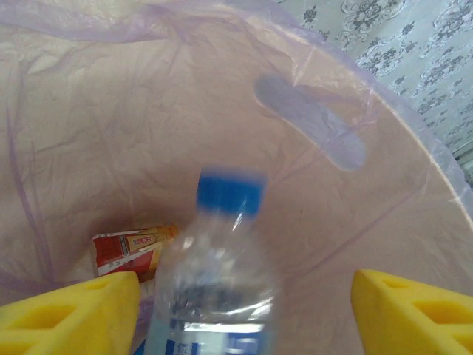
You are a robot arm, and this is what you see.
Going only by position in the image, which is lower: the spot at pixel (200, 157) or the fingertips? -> the fingertips
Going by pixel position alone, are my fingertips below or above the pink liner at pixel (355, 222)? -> below
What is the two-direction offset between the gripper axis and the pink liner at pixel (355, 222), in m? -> 0.071 to the right; 0.034 down
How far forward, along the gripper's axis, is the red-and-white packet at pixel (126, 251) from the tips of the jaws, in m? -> 0.166
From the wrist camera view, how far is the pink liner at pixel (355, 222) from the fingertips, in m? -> 0.118
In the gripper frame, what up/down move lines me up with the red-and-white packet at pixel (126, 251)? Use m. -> 0.126 down
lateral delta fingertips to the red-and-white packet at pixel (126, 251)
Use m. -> 0.121 to the left
